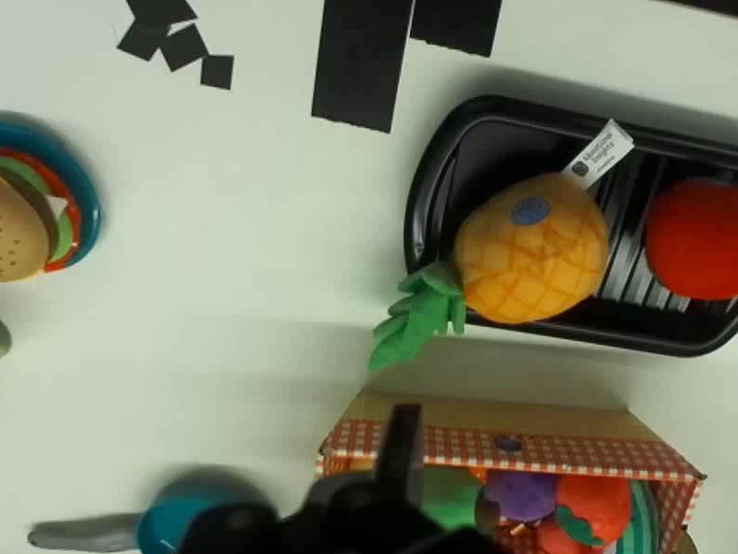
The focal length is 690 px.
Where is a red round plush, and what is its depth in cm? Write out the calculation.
Pixel: (711, 241)
Endpoints: (711, 179), (711, 301)
Span in the image = 301 − 179 = 122 px
Real span ≈ 7.5 cm
Depth = focal length × real span ÷ span in the image = 690 × 7.5 ÷ 122 = 42.4 cm
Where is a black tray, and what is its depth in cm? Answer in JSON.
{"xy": [685, 346], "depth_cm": 50.1}
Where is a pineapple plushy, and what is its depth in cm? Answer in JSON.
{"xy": [535, 248], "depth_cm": 40.5}
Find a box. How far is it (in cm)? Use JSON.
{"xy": [562, 453], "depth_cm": 47.6}
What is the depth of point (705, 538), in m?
0.656
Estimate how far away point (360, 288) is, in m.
0.498
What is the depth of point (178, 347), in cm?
51.8
